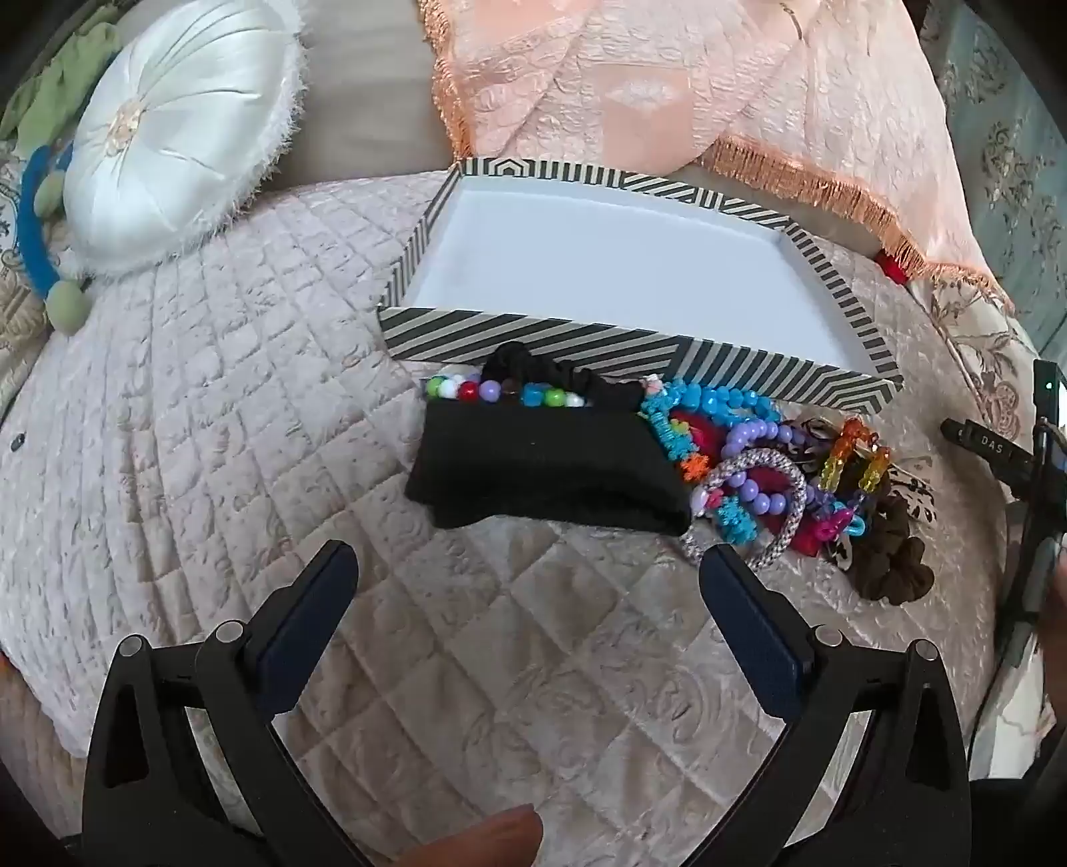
[request] what length is the black cloth at (587, 465)
Tell me briefly.
[reply] Approximately 10.1 centimetres.
[request] How wide does the hand have to open to take the black cloth at (587, 465)? Tell me briefly.
[reply] Roughly 4.4 centimetres.
[request] How far off is the black cloth at (587, 465) from whoever took this picture? Tell me briefly.
[reply] Depth: 14.6 centimetres.
